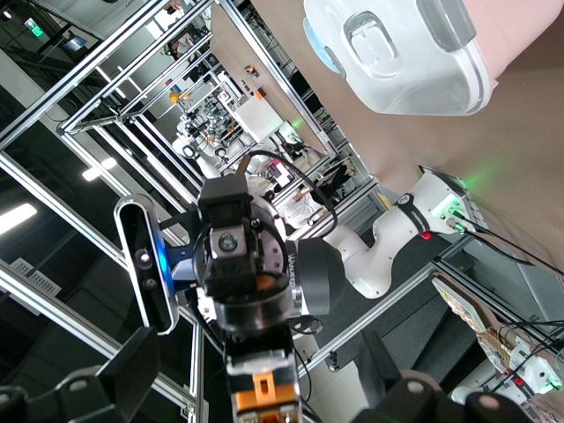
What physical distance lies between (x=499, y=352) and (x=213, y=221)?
1747mm

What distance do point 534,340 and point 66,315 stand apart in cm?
170.7

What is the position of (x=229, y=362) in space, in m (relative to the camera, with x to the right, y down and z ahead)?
(-0.044, 0.120, 0.272)

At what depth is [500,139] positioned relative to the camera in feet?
2.05

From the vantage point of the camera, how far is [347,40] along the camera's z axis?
51.6cm

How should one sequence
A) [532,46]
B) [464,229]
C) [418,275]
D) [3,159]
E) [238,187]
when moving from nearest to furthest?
1. [238,187]
2. [532,46]
3. [464,229]
4. [3,159]
5. [418,275]

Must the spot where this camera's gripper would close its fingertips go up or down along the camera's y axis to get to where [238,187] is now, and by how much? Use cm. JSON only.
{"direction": "up", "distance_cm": 8.3}

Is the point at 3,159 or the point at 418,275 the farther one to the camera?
the point at 418,275

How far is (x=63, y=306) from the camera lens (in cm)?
104.2

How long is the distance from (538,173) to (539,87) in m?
0.19

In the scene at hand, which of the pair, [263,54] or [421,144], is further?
[263,54]

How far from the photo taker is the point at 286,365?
0.879 ft

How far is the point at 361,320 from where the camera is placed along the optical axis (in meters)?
1.96

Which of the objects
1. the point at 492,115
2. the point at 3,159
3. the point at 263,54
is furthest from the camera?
the point at 263,54

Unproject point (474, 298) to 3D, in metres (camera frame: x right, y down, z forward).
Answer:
(0.926, 0.416, 1.647)

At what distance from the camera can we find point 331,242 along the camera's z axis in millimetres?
1030

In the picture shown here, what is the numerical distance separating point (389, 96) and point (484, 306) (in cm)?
146.3

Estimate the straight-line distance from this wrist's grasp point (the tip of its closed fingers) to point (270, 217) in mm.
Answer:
179

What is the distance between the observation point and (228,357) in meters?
0.28

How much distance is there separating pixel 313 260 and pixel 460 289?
1.62 meters

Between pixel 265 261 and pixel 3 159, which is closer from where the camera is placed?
pixel 265 261

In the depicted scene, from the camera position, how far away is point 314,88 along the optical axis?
1.46 metres

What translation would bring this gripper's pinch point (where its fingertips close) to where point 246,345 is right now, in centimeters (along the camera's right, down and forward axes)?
(-1.9, 4.6, 10.7)

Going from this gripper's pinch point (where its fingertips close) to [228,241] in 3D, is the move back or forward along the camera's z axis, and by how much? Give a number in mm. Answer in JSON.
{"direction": "forward", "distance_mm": 121}

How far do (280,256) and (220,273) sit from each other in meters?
0.07

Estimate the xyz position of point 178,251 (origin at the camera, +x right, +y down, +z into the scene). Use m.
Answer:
(-0.107, 0.039, 0.345)

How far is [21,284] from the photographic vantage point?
3.213 ft
